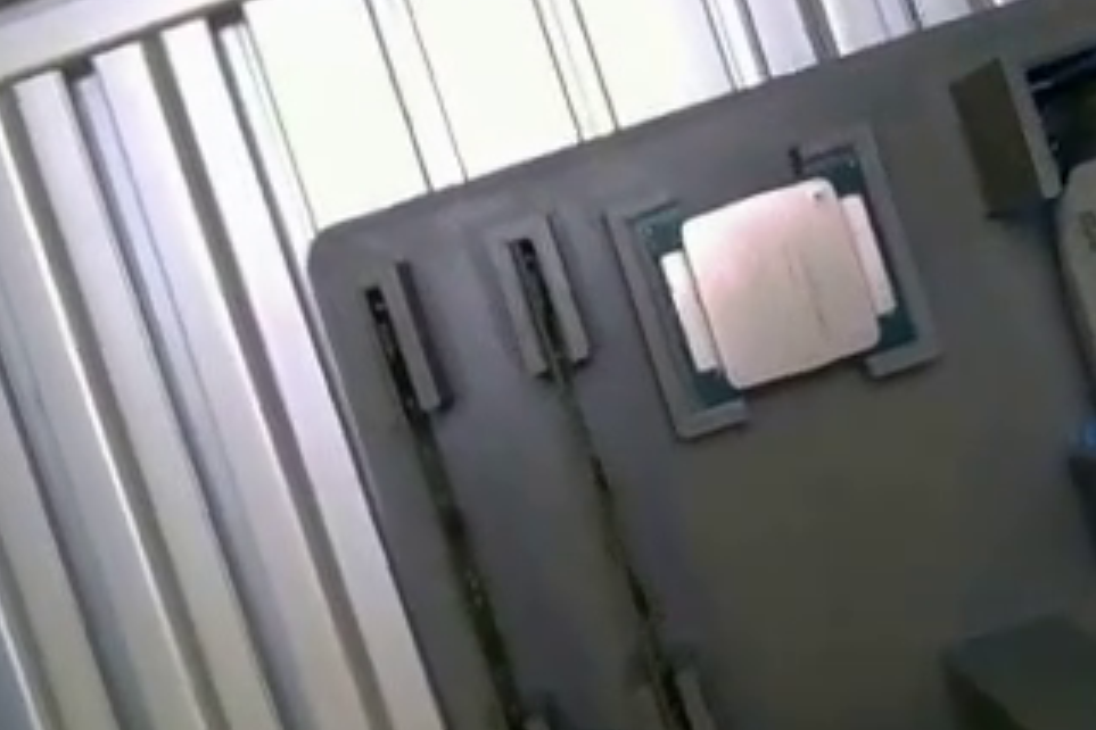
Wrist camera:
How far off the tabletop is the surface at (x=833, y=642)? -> 0.0 inches.
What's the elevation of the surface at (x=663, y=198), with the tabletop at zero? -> 0.6 inches.
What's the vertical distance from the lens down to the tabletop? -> 13.1 inches.
